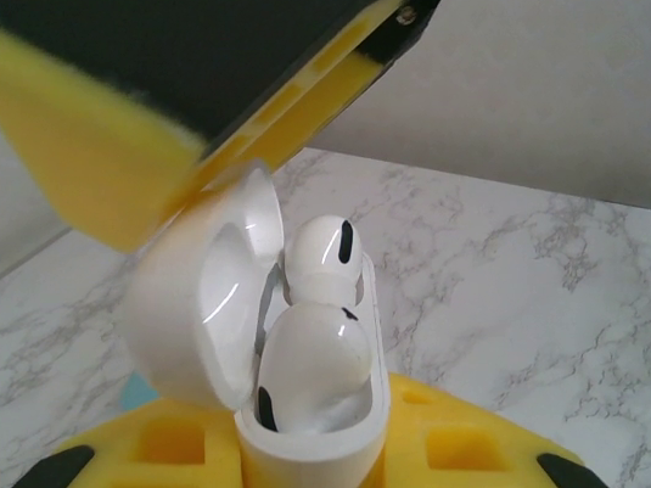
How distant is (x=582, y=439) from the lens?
0.36m

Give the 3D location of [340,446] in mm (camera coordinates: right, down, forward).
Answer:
(2, 25, 60)

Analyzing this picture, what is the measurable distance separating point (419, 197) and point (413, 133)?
16.4cm

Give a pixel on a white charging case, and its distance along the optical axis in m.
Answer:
[313, 474], 0.059 m

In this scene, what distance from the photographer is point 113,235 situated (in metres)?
0.08

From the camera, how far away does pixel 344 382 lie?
0.215 feet

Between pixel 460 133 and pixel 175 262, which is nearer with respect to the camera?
pixel 175 262

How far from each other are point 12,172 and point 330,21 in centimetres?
67.3

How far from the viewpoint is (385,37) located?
12.1cm

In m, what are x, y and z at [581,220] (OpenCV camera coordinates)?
(0.308, -0.028, 0.583)

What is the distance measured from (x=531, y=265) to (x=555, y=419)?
0.19 meters

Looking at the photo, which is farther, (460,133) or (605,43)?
(460,133)

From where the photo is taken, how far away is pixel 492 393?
403 mm

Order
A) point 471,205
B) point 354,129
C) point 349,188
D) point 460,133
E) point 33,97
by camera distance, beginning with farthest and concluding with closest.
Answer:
point 354,129
point 460,133
point 349,188
point 471,205
point 33,97

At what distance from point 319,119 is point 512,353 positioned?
0.38 meters

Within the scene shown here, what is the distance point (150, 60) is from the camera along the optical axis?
5.4 cm

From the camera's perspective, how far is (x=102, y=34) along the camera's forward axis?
0.177ft

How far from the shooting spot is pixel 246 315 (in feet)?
0.24
